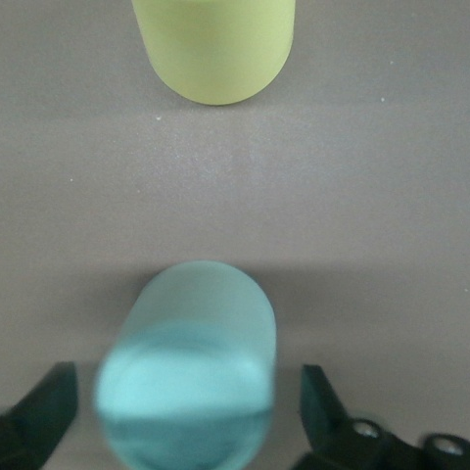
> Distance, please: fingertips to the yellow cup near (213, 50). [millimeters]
133
